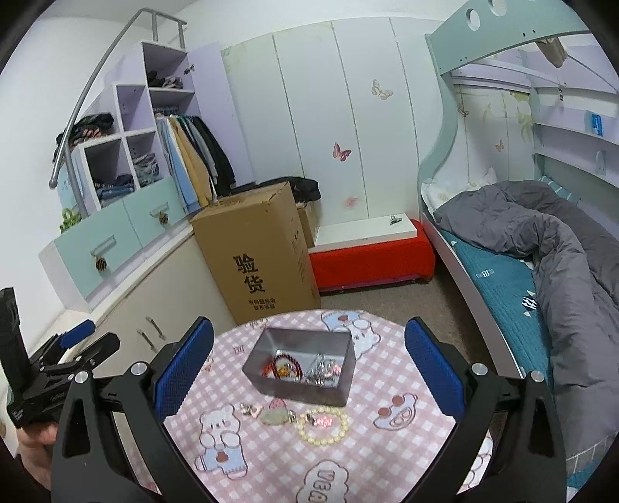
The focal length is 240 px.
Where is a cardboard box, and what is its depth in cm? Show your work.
Pixel: (306, 210)
Opposite edges: (304, 203), (314, 242)
Size in pixels = √((314 − 304)² + (242 − 203)²) = 40 px
Real size ≈ 24.8 cm
Depth = focal length × real size ÷ size in pixels = 240 × 24.8 ÷ 40 = 148.8 cm
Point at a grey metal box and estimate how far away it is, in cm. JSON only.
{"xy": [301, 344], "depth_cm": 37.0}
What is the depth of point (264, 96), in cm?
130.5
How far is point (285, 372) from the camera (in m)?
0.354
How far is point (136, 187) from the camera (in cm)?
83.5
